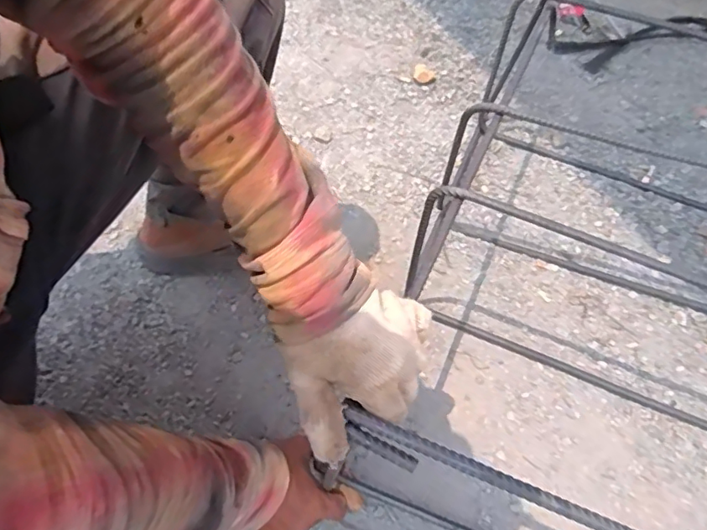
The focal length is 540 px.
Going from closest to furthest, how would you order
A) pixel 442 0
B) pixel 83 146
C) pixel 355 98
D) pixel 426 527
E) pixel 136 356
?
pixel 83 146, pixel 426 527, pixel 136 356, pixel 355 98, pixel 442 0

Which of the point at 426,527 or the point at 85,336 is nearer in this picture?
the point at 426,527

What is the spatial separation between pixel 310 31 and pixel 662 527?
0.979 m

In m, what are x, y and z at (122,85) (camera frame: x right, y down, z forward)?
(-0.132, -0.103, 0.320)

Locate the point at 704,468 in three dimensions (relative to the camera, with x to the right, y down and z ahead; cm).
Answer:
(42.0, 24.4, 63.0)

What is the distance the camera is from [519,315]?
740 millimetres

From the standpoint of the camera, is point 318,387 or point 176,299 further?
point 176,299

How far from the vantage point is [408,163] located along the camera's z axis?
0.889 m

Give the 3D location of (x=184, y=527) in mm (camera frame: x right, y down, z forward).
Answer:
(-117, 182, 383)

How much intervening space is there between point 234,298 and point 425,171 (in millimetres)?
369

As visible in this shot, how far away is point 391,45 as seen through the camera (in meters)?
1.038

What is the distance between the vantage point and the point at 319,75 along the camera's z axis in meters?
0.988

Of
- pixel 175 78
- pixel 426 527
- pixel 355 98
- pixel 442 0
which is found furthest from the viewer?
pixel 442 0

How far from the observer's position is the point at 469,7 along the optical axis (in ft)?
3.612

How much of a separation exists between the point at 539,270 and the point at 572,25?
0.606 metres

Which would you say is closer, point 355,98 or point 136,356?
point 136,356

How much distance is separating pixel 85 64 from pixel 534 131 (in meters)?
0.768

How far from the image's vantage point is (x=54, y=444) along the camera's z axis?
28.8cm

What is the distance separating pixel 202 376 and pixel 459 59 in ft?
2.420

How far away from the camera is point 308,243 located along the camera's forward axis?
366 mm

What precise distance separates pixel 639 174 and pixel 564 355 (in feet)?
1.251

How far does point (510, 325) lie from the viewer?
2.397ft

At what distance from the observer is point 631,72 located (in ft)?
3.373
